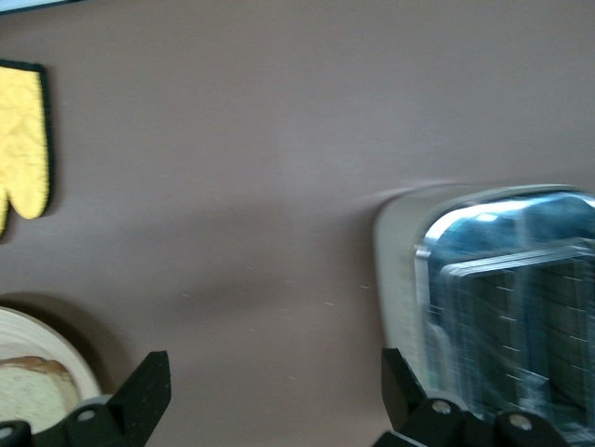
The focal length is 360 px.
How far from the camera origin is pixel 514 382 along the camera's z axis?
0.283m

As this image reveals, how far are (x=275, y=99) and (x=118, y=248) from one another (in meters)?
0.268

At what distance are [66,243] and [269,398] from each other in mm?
325

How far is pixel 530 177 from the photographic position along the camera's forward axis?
1.423 ft

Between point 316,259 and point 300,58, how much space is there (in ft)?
0.792

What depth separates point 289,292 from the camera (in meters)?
0.452

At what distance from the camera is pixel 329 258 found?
0.447 meters

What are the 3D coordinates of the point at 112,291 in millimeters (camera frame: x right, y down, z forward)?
(-239, 85, 455)

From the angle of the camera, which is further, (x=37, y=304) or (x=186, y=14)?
(x=37, y=304)

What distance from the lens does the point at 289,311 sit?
455 millimetres

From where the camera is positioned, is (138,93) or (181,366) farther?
(181,366)

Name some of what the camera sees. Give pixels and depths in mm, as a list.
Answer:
- toaster [502,306]: 280 mm

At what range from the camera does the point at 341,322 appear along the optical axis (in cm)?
45.5

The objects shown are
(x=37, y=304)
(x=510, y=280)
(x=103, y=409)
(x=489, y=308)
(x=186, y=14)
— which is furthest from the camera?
(x=37, y=304)

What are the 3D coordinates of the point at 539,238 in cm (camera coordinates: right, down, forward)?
(17.3, 1.0, 25.7)

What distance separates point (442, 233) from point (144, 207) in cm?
34.9

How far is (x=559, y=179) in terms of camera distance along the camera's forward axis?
1.423 ft

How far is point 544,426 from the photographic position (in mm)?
94
